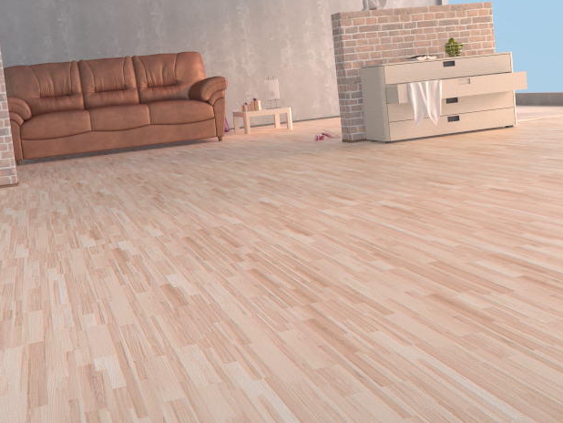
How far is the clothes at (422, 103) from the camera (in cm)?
606.6
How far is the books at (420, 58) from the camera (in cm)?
644.8
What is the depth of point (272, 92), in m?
9.124
